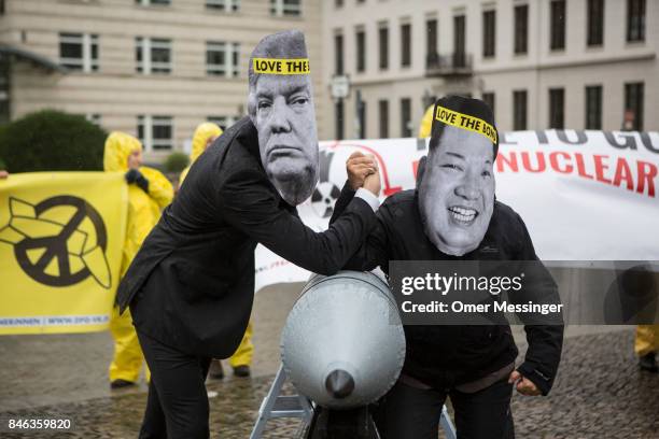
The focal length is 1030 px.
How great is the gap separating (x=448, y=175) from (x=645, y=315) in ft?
11.5

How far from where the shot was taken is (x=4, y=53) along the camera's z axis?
44.1 meters

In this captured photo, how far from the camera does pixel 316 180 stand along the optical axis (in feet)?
12.2

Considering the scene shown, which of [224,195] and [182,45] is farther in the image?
[182,45]

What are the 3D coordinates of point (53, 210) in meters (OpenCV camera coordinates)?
(-2.00, -0.07, 7.45)

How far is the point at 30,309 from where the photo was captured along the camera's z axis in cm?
729

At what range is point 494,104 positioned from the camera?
4725 centimetres

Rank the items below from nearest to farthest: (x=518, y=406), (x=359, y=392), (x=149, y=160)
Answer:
(x=359, y=392), (x=518, y=406), (x=149, y=160)

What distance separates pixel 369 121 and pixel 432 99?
7353 millimetres

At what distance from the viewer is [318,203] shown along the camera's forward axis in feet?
24.2

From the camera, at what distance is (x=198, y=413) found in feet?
13.0

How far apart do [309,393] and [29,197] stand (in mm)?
4693

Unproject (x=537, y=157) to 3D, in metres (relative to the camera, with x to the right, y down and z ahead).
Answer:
(1.48, -0.44, 7.33)

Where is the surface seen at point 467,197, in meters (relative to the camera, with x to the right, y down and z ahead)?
(0.49, -0.08, 3.66)

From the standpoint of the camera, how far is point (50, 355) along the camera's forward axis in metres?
8.88

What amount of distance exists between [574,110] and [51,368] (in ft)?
121

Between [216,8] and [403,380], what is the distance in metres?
48.7

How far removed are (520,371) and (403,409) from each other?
0.44m

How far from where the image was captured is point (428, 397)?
375 cm

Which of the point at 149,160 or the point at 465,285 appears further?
the point at 149,160

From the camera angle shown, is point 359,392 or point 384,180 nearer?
point 359,392

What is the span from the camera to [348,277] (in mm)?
3480

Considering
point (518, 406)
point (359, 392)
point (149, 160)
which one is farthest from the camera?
point (149, 160)
